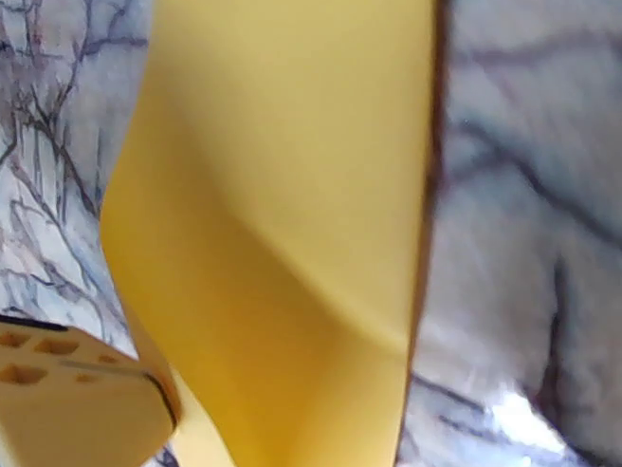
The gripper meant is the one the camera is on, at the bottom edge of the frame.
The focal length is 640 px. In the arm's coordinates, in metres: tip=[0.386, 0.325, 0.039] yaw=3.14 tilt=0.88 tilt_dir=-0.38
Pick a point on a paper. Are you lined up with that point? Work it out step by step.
Paper: at (301, 130)
Spot straight below the gripper: (440, 382)
Error right in the image: about -0.038 m
Error up in the image: about 0.043 m
Image right, in the arm's axes = (cos(yaw), sin(yaw)) = (cos(3.14), sin(3.14)) = (-1.000, 0.002)
Image up, in the arm's axes = (-sin(yaw), cos(yaw)) = (-0.002, -1.000)
Move = error right * image right + error up * image up = -0.038 * (-1.000, 0.002) + 0.043 * (-0.002, -1.000) = (0.038, -0.043) m
Goal = tip + move = (0.386, 0.325) + (0.038, -0.043) = (0.424, 0.282) m
Length of the move = sqrt(0.038^2 + (-0.043)^2) = 0.057 m
Lined up (within 0.02 m)? 0.057 >= 0.02, so no
